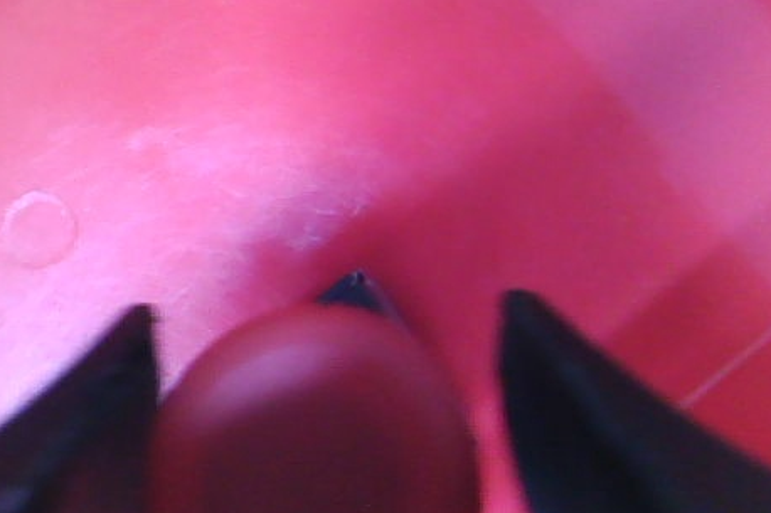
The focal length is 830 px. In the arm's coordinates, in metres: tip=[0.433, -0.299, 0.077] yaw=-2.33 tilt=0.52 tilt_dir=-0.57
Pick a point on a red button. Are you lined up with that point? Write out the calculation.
Red button: pixel (312, 441)
Going straight down, the gripper lands at: (345, 362)
Offset right in the picture ~ 0.000 m
Offset up in the picture ~ -0.006 m
Picture right, in the arm's axes = (cos(yaw), sin(yaw)) = (cos(-2.33), sin(-2.33)) = (-0.688, -0.725)
Picture up, in the arm's axes = (-sin(yaw), cos(yaw)) = (0.725, -0.688)
Move = offset right * picture right + offset up * picture up = 0.000 * (-0.688, -0.725) + (-0.006) * (0.725, -0.688) = (-0.004, 0.004) m
Goal = tip + move = (0.433, -0.299) + (-0.004, 0.004) = (0.429, -0.295) m
Distance to move = sqrt((-0.004)**2 + 0.004**2) = 0.006 m
Lined up (within 0.02 m)? 0.006 < 0.02, so yes
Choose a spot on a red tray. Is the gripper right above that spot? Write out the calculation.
Red tray: pixel (298, 5)
Going straight down, the gripper lands at: (345, 362)
Offset right in the picture ~ -0.013 m
Offset up in the picture ~ 0.068 m
Picture right, in the arm's axes = (cos(yaw), sin(yaw)) = (cos(-2.33), sin(-2.33)) = (-0.688, -0.725)
Picture up, in the arm's axes = (-sin(yaw), cos(yaw)) = (0.725, -0.688)
Move = offset right * picture right + offset up * picture up = -0.013 * (-0.688, -0.725) + 0.068 * (0.725, -0.688) = (0.058, -0.037) m
Goal = tip + move = (0.433, -0.299) + (0.058, -0.037) = (0.491, -0.336) m
Distance to move = sqrt(0.058**2 + (-0.037)**2) = 0.069 m
Lined up (within 0.02 m)? 0.069 >= 0.02, so no
